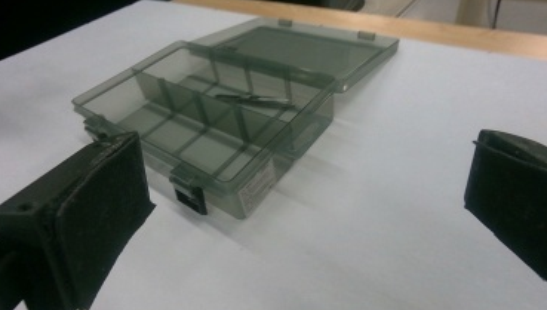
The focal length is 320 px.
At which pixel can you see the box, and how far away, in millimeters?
(206, 126), 298 millimeters

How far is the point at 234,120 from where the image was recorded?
263mm

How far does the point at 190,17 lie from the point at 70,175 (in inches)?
20.73

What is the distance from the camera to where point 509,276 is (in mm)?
165

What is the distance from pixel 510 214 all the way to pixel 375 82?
25.8cm

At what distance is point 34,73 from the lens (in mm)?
455

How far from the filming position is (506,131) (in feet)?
0.774

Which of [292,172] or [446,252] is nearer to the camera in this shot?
[446,252]

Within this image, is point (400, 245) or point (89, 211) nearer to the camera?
point (89, 211)

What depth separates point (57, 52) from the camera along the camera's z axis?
506 millimetres

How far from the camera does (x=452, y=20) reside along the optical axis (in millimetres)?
1960

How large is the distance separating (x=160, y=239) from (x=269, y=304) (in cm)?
8.8

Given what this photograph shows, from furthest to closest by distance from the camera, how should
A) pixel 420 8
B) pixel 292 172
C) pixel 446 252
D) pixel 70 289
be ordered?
pixel 420 8 > pixel 292 172 > pixel 446 252 > pixel 70 289

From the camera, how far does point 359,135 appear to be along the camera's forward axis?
262 millimetres

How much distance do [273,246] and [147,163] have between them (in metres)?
0.133

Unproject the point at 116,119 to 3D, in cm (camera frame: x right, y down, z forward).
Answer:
(-15.8, -3.6, 32.7)

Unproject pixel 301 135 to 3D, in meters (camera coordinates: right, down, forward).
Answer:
(0.021, -0.014, 0.240)

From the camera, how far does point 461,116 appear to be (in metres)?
0.258
